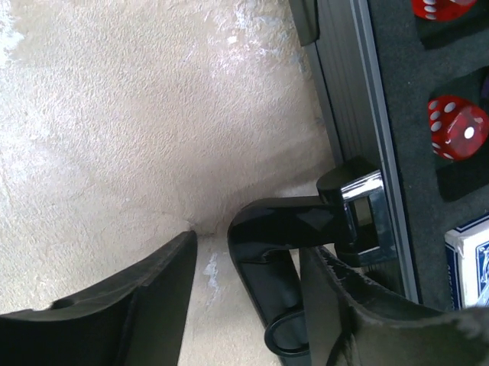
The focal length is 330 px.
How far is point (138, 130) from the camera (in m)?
0.130
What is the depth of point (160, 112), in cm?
13.0
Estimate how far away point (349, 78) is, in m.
0.101
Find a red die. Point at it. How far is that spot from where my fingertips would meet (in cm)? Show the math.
Where the fingertips would meet: at (247, 239), depth ≈ 14.8 cm
Red die: at (458, 121), depth ≈ 10.9 cm
Ahead = object depth - fingertip depth = 10.9 - 14.8 = -3.9 cm
Right of the fingertips ≈ 7.2 cm
Down from the fingertips ≈ -4.5 cm
Distance = √(ahead² + right² + down²) = √((-3.9)² + 7.2² + (-4.5)²) = 9.3 cm
